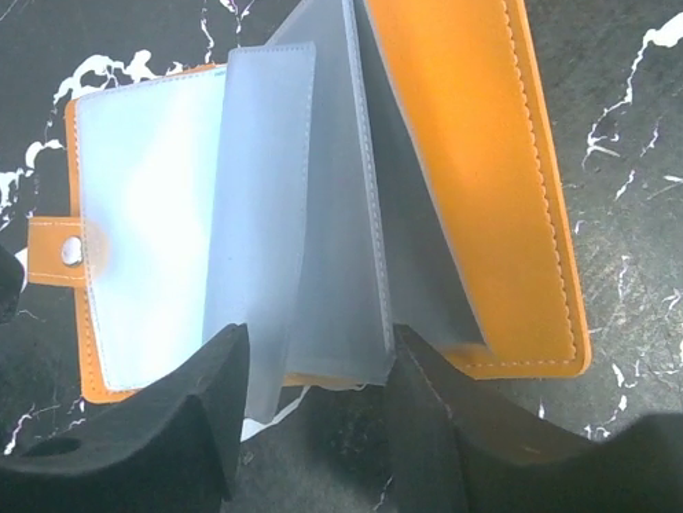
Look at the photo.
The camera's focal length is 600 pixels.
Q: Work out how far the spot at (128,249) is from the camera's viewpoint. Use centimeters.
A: ~18.1 cm
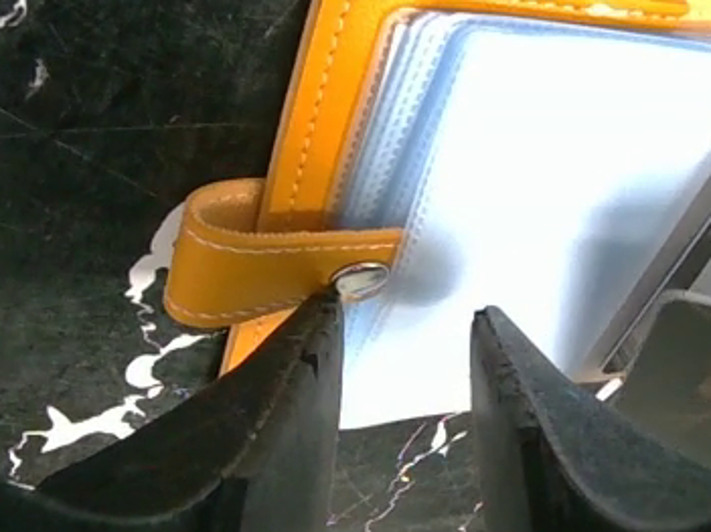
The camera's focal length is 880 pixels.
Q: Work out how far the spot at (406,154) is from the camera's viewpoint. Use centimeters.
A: ~13.3 cm
